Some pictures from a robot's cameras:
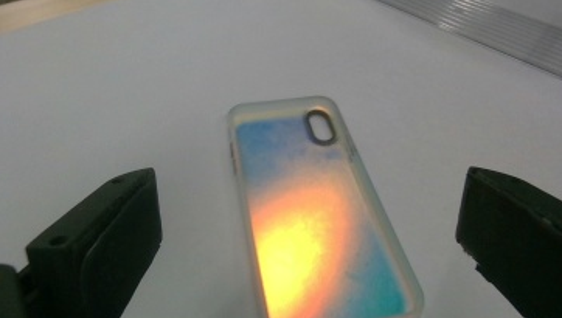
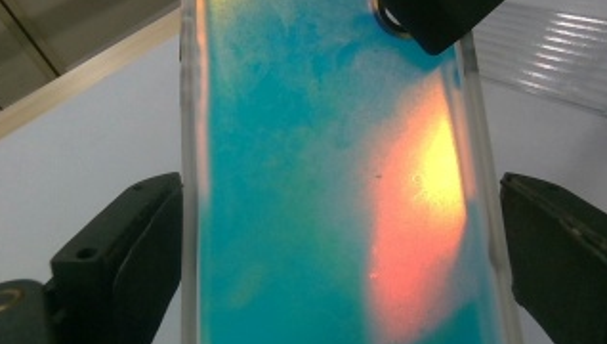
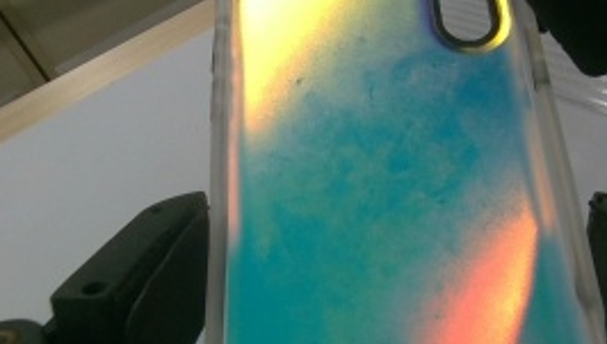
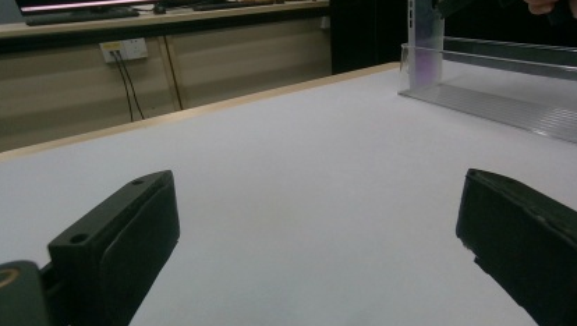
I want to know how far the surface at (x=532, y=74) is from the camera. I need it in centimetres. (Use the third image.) approximately 9.7 centimeters
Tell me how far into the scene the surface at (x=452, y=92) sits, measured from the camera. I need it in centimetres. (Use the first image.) approximately 27.0 centimeters
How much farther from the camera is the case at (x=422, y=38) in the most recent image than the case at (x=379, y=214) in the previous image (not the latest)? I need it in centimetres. 35.2 centimeters
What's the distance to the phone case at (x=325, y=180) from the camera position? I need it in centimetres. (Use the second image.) approximately 9.3 centimeters
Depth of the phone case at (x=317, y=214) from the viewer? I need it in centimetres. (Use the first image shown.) approximately 18.8 centimeters
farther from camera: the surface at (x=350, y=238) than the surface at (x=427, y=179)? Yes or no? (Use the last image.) no
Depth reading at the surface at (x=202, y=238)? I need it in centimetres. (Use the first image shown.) approximately 17.4 centimeters
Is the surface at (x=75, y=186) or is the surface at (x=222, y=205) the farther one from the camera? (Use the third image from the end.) the surface at (x=75, y=186)
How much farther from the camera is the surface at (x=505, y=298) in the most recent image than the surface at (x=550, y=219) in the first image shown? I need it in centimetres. 10.3 centimeters
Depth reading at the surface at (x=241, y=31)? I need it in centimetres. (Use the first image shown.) approximately 30.3 centimeters
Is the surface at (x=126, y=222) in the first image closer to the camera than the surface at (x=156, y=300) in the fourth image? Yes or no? yes
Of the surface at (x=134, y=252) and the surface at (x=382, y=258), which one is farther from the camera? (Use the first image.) the surface at (x=382, y=258)
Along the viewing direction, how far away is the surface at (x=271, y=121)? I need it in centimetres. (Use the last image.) approximately 39.8 centimeters
